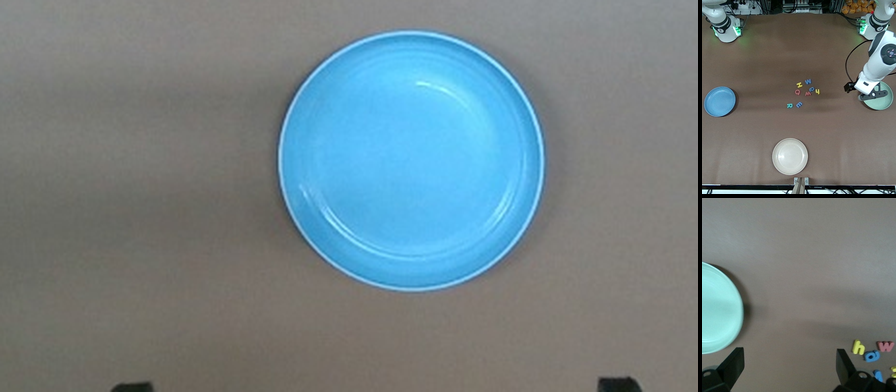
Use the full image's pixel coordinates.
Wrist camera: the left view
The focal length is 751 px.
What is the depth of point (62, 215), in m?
0.598
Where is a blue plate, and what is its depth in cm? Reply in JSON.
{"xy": [410, 160], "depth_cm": 57.2}
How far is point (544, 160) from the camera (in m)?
0.552
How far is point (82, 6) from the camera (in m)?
0.571
